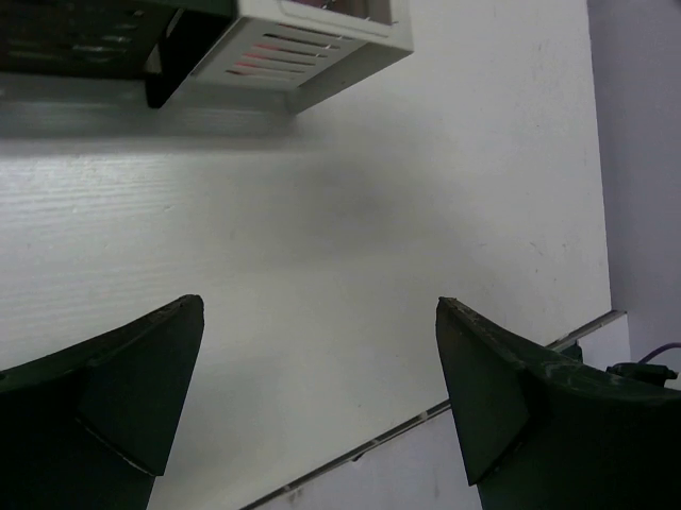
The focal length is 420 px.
A string stretched from the point at (168, 308) to the point at (492, 30) would measure 53 cm.
The camera's distance to the point at (492, 30) comes out to 50 cm.
Between the point at (298, 267) and the point at (81, 190), the nearer to the camera turns out to be the point at (81, 190).
The point at (222, 33) has a depth from the camera of 18 cm.
Along the camera's viewing axis, the point at (168, 308) is 13 cm out.
From where the picture was taken, the point at (211, 157) is about 30 cm away.
The point at (251, 80) is at a depth of 27 cm.
